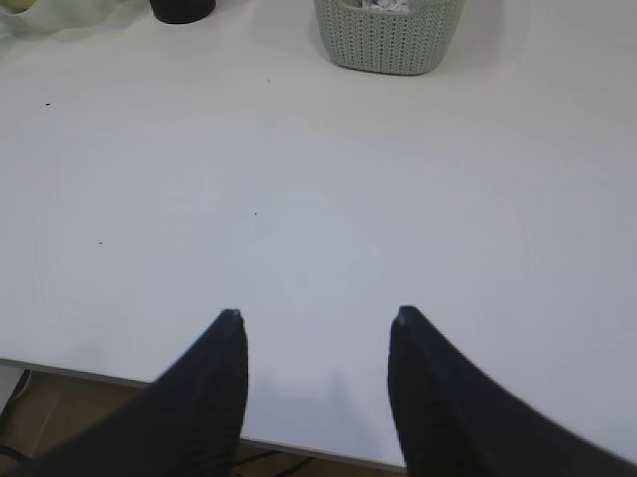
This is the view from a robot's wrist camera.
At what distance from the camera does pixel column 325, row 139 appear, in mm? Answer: 462 mm.
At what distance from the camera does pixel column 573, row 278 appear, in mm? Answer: 357 mm.
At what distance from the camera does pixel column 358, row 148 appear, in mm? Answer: 452 mm.
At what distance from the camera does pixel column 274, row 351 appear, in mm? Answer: 334 mm.
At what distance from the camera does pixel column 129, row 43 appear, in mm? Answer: 580 mm.
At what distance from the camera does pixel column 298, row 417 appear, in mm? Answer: 307 mm.
